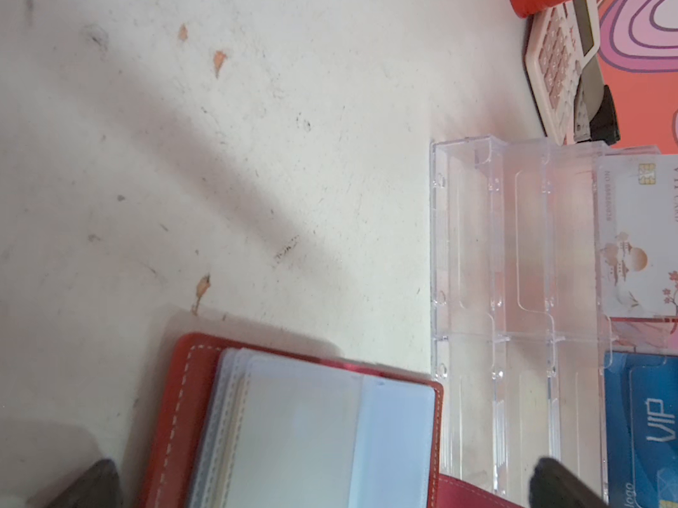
If the gripper swept sideways toward the blue card at <669, 442>, which of its sides, right or left, would the gripper reach last, as seen from the camera?
A. left B. right
B.
If you slide a sheet of paper down over the printed photo from its top edge, which of the blue card at <669, 442> or the white card at <650, 238> gets hidden first?
A. the blue card B. the white card
B.
Starting a slow upward pan at the bottom of the picture, which would a viewer see before the other: the white card at <650, 238> or the blue card at <669, 442>?
A. the white card B. the blue card
B.
Is the horizontal gap from the white card at <650, 238> to the left edge bigger than half the image width?
A. yes B. no
A.
